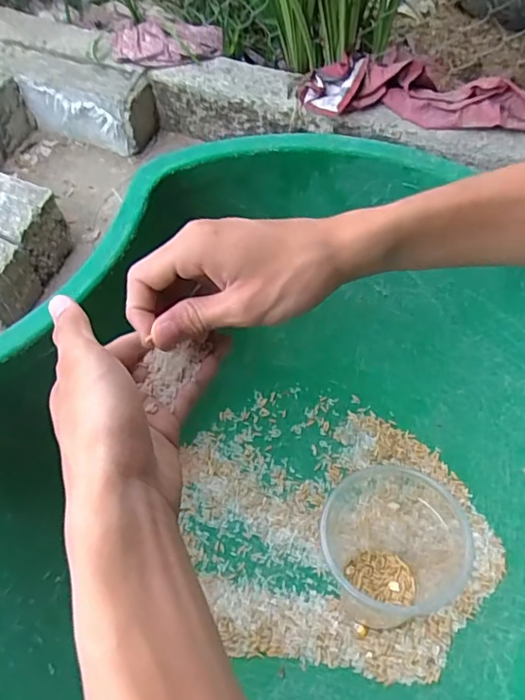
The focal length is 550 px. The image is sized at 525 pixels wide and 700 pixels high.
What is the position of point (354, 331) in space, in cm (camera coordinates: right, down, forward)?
(8.8, -1.8, 52.6)

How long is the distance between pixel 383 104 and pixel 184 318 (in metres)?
0.971

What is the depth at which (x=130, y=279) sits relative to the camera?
1.033ft

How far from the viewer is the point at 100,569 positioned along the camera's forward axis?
0.222 metres

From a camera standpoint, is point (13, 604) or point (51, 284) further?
point (51, 284)

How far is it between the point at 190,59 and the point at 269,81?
18.9 centimetres

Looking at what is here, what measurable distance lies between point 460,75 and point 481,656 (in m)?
1.219

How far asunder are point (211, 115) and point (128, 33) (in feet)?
0.804

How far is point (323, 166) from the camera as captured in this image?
428 mm

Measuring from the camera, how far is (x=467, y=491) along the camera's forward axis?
46.7cm

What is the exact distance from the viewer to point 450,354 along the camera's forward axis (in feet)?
1.592

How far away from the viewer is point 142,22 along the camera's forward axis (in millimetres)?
1210

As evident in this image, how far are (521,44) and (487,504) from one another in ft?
4.257

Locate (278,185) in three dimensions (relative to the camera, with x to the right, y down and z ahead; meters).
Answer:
(0.013, -0.132, 0.442)

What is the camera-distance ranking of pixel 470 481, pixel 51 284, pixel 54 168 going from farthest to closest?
pixel 54 168 → pixel 51 284 → pixel 470 481

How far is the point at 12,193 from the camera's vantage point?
3.545 ft

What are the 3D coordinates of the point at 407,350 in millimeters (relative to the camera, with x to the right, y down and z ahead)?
(134, 0, 510)

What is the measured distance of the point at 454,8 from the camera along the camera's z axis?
1.426 meters

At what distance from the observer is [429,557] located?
17.44 inches

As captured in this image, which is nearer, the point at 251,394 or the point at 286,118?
the point at 251,394

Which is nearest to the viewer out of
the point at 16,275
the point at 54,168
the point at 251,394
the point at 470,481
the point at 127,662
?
the point at 127,662

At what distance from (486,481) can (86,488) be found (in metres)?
0.349

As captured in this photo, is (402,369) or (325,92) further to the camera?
(325,92)
